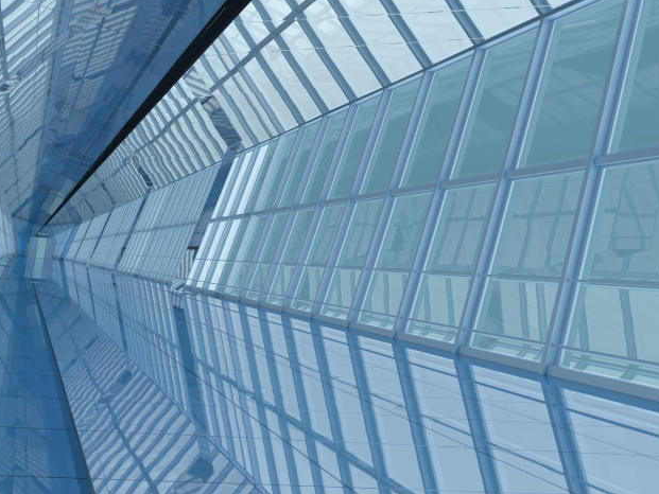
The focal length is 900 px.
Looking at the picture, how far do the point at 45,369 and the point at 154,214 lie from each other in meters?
38.1

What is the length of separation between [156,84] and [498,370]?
294 inches

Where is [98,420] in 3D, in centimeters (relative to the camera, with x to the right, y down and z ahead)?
(-117, 84, 490)

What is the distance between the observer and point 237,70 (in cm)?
1397

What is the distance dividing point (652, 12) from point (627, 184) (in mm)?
9901

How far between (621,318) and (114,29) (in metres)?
33.7

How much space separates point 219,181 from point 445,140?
43.6 feet

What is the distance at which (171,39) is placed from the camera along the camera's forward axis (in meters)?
11.7

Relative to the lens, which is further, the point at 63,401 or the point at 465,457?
the point at 63,401

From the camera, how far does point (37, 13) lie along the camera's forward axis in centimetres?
1208

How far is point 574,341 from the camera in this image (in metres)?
39.7

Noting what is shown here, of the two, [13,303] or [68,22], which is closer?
[68,22]

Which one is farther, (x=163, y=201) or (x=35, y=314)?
(x=163, y=201)

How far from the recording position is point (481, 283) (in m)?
12.2

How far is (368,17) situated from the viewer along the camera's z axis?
36.6 feet

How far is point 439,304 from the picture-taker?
114 feet

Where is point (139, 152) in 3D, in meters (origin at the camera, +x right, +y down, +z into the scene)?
(-5.48, -2.61, 26.16)

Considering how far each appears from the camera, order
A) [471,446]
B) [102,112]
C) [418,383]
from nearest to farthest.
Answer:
[471,446], [418,383], [102,112]

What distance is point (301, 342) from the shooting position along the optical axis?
37.5 feet

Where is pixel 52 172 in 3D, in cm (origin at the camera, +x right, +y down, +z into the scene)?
(-1096, -277, 3579)

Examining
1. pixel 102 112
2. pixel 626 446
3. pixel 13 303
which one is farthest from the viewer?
pixel 102 112

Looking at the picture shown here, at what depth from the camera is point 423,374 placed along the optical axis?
29.2 ft

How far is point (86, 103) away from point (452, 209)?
793 inches
